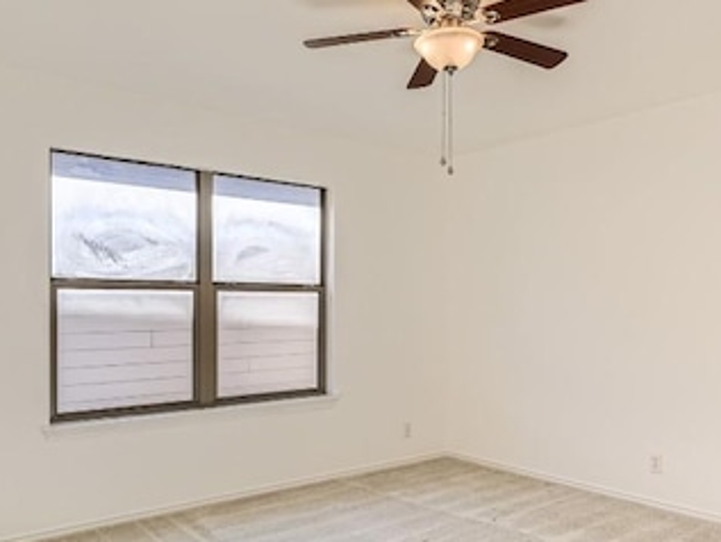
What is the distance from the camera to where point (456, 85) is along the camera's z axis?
3.88 metres

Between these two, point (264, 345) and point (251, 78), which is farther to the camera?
point (264, 345)

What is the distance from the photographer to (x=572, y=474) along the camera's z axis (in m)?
4.59

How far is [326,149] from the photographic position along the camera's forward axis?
500 centimetres

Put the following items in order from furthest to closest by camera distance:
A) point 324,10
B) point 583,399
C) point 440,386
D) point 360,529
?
point 440,386 → point 583,399 → point 360,529 → point 324,10

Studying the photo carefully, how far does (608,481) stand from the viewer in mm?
4360

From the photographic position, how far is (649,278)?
13.7 feet

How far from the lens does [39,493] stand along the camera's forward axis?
150 inches

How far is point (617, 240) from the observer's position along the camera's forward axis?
14.4ft

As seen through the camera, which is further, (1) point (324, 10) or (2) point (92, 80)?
(2) point (92, 80)

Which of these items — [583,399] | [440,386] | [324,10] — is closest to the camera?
[324,10]

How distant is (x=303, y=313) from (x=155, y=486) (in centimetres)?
154

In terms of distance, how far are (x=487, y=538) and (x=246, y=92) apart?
2.90m

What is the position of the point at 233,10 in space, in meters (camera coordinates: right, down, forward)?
(-0.53, -1.11, 3.01)

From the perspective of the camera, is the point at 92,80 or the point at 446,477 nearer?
the point at 92,80

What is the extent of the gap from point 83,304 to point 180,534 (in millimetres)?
1434

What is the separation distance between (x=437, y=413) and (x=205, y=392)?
2.02 metres

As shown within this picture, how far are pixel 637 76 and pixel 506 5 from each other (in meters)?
1.61

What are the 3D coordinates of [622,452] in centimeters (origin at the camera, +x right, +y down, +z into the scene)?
(174, 120, 429)

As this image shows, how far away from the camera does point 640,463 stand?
13.7 feet

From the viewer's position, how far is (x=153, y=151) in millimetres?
4256

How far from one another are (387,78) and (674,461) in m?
2.87

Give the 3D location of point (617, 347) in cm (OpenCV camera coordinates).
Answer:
(173, 51, 435)
